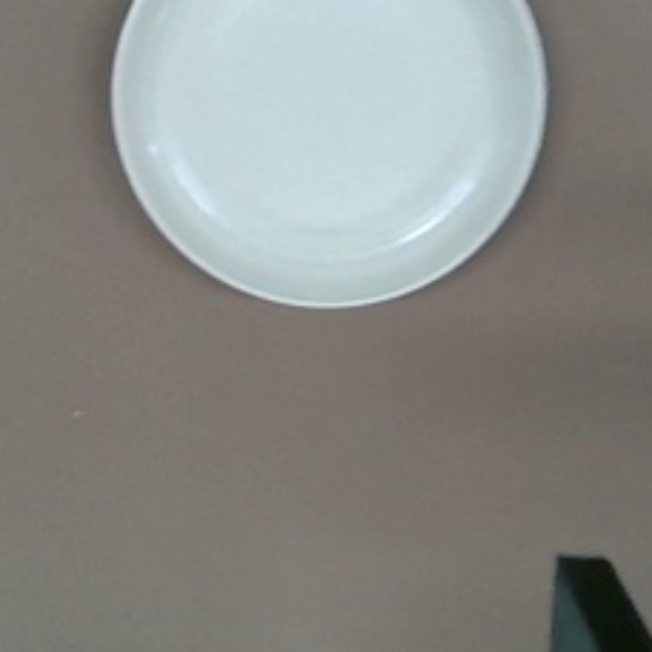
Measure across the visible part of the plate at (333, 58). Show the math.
True size ≈ 19.9 cm
Edges: (112, 95), (544, 95)
Apparent size = 544 - 112 = 432 px
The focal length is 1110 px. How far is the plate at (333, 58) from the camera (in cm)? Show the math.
Depth = focal length · true size / apparent size = 1110 · 19.9 / 432 = 51.1 cm
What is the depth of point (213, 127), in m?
0.531
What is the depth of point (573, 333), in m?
0.560
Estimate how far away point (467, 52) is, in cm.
52.2
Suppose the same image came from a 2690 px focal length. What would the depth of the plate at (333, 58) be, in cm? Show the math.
Depth = focal length · true size / apparent size = 2690 · 19.9 / 432 = 123.9 cm
